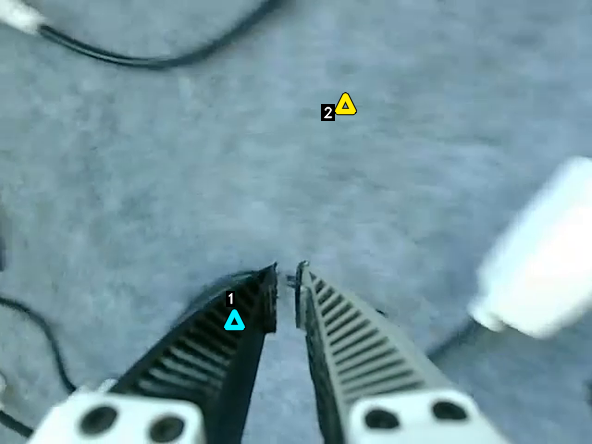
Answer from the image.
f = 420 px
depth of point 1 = 10.8 cm
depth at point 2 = 15.8 cm
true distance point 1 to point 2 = 9.3 cm
